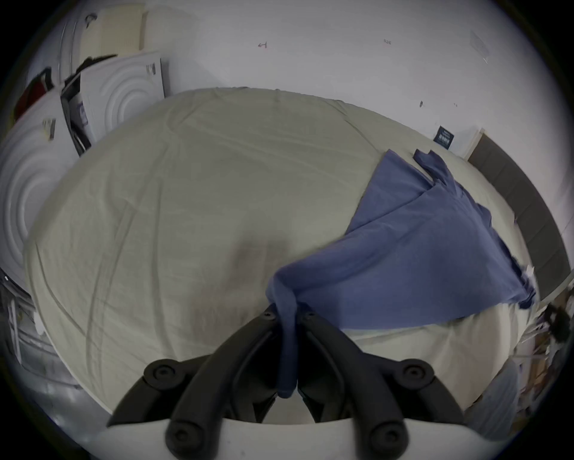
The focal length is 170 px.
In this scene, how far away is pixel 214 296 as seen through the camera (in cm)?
11.1

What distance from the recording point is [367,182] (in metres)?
0.200

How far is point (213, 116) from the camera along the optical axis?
315 mm

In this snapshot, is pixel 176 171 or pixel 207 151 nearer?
pixel 176 171

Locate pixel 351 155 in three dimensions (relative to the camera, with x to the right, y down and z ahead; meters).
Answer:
(0.101, -0.117, 0.237)

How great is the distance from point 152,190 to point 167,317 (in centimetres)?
15.7

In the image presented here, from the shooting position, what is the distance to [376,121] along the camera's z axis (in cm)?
41.1

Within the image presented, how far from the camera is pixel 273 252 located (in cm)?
13.5

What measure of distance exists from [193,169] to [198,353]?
0.668 feet

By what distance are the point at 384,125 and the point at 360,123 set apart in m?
0.126

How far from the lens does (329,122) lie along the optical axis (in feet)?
1.069

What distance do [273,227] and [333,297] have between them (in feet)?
0.257

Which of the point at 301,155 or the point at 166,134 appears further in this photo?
the point at 166,134

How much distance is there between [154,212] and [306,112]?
1.303 feet

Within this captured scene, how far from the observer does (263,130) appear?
26.6 cm

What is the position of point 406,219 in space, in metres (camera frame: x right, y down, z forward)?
(0.148, -0.013, 0.178)

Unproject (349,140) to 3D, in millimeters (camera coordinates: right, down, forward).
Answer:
(114, -167, 273)

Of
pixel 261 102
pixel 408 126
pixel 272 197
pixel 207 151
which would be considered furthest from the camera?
pixel 408 126

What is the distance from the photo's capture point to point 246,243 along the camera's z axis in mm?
138

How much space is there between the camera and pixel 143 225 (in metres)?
0.139

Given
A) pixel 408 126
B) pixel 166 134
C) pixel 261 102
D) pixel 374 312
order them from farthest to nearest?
pixel 408 126 → pixel 261 102 → pixel 166 134 → pixel 374 312

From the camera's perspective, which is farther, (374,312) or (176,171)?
(176,171)

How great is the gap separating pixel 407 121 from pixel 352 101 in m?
0.349
